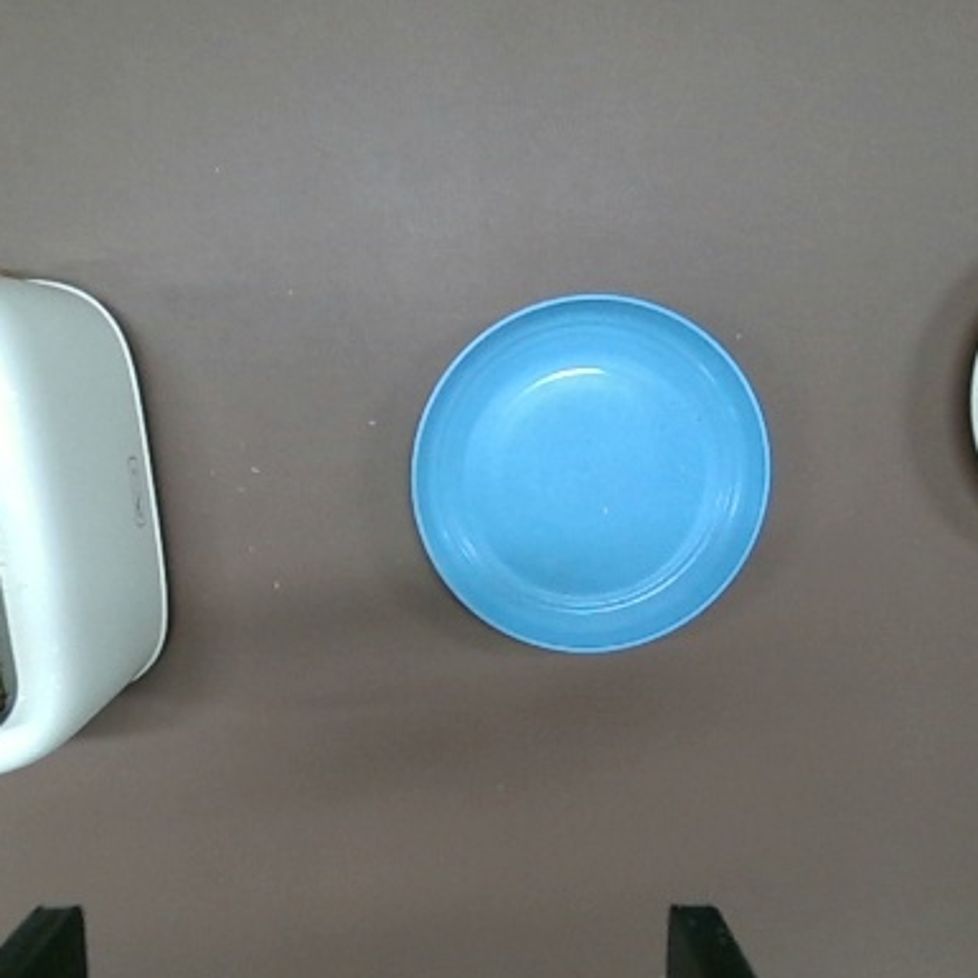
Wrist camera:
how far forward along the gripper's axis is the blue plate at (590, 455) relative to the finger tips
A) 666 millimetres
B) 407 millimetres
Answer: B
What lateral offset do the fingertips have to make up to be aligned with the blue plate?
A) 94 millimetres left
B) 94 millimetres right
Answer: B
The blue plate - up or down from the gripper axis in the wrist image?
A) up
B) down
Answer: A
